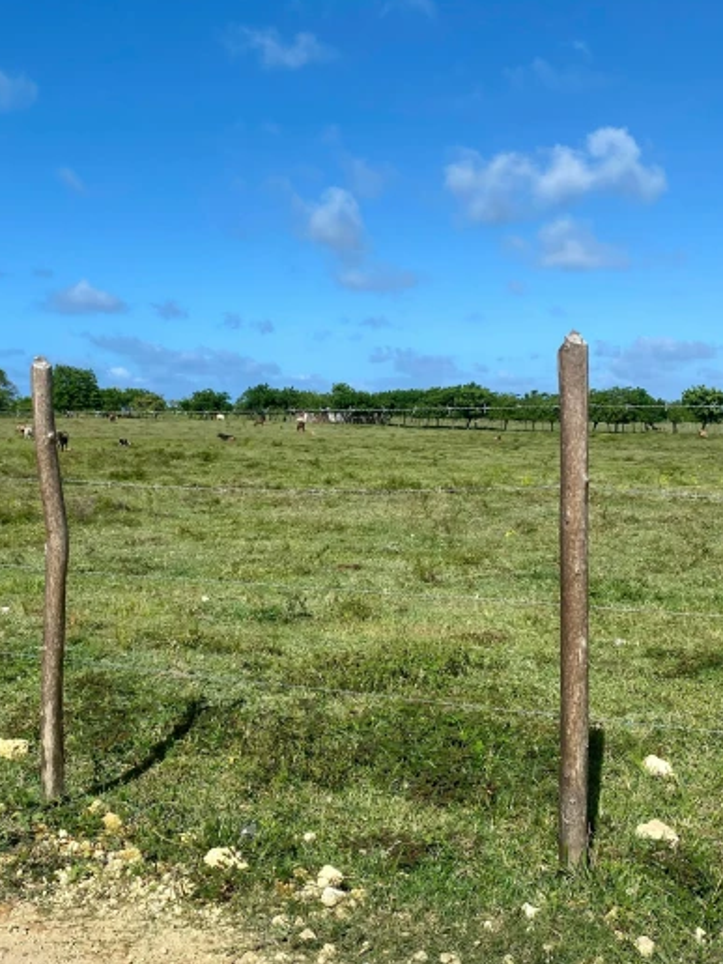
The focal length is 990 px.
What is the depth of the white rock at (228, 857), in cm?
536.3
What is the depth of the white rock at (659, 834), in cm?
563.3
